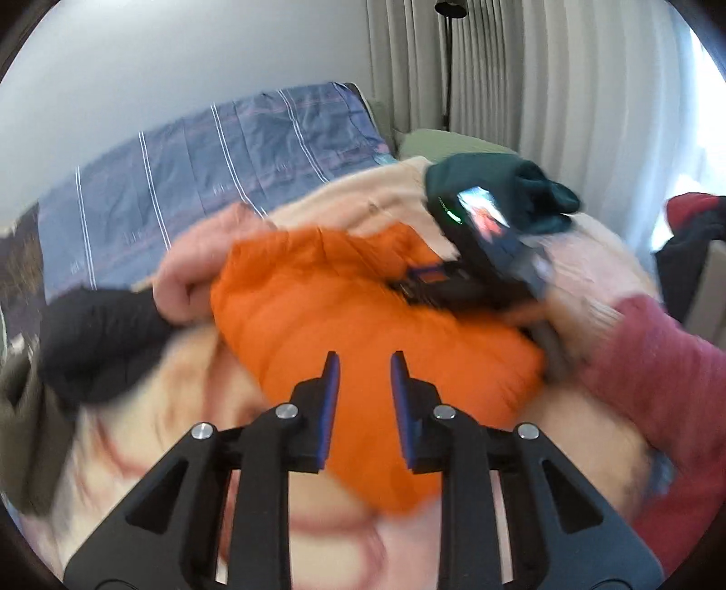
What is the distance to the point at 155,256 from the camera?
0.72m

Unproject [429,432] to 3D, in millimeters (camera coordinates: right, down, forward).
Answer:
(19, 40, 70)

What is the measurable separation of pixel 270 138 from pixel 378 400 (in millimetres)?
1080

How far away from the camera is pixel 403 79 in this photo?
1196mm

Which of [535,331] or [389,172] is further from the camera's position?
[389,172]

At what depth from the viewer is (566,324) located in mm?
185

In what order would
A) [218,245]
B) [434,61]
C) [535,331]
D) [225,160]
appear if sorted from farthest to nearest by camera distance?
[434,61]
[225,160]
[218,245]
[535,331]

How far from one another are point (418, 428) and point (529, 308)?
0.17 metres

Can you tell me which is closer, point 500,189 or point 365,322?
point 365,322

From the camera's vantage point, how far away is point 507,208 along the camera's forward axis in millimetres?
378

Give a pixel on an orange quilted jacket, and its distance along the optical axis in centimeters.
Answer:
(340, 308), 24.2 centimeters

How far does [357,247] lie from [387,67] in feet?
5.10

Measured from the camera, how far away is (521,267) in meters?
0.19

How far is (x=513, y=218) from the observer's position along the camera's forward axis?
379 millimetres

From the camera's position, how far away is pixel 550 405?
20.2 centimetres

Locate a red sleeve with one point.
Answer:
[645,363]

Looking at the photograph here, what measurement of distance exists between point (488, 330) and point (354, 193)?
609 millimetres

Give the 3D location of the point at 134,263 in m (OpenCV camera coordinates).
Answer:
(-0.733, -0.090, 0.681)

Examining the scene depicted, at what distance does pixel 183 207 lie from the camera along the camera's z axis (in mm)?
785
